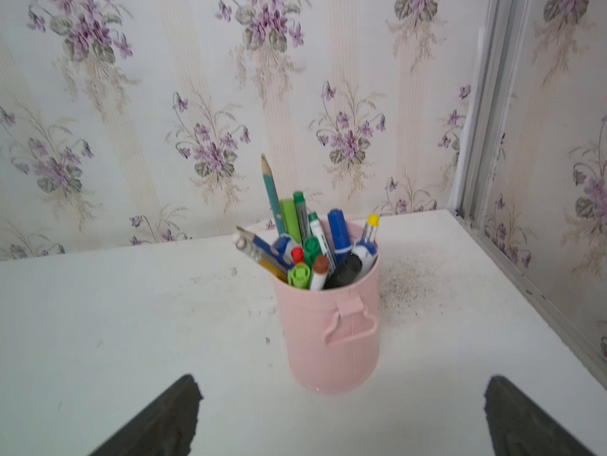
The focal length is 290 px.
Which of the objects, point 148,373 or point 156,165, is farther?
point 156,165

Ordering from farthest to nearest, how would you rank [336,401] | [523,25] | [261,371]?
[523,25] → [261,371] → [336,401]

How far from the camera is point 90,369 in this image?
31.0cm

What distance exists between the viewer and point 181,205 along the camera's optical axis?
525mm

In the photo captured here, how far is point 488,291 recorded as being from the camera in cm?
33.3

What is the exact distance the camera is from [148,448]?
7.7cm

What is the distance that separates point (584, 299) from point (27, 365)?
2.040 ft

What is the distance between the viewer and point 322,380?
24.7 centimetres

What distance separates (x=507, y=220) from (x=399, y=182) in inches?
7.34

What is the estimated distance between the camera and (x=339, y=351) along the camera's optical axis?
22.9 centimetres

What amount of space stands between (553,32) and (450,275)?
309 millimetres

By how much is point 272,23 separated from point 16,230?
524 millimetres

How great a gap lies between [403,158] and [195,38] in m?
0.361

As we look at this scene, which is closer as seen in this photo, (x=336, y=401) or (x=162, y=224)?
(x=336, y=401)

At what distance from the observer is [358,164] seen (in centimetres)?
50.0

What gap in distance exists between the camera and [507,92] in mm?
410

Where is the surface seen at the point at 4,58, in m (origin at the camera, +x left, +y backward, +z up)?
(0.394, -0.427, 0.211)

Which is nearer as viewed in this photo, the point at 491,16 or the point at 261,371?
the point at 261,371

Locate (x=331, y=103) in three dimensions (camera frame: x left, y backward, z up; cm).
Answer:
(-4.7, -45.6, 18.4)

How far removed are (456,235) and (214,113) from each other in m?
0.417

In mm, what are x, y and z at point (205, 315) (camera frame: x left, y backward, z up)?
(112, -352, -96)

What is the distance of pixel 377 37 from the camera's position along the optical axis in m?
0.415

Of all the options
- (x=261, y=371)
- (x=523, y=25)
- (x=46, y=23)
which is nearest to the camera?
(x=261, y=371)
